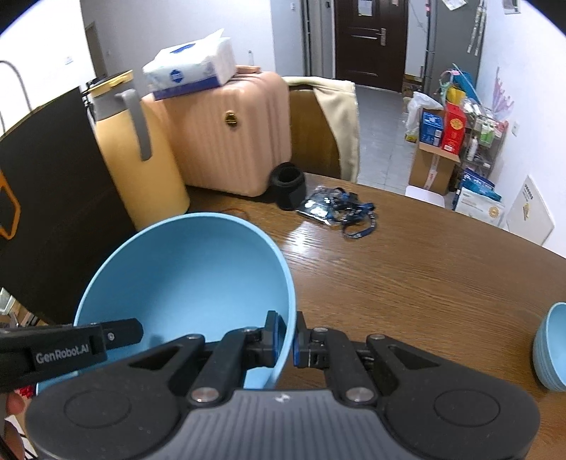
closest to cam between point (255, 85) and point (419, 374)? point (419, 374)
What's farther from the viewpoint: point (391, 118) or point (333, 37)? point (333, 37)
How much distance separates the camera from point (237, 112)? 38.2 cm
Check if point (355, 331) is closer to camera than point (292, 200). Write 1 for yes and 0 for no. 1
So how far is point (355, 331) from point (333, 37)? 484.9 cm
What distance separates point (292, 200) from point (419, 374)? 45.2 cm
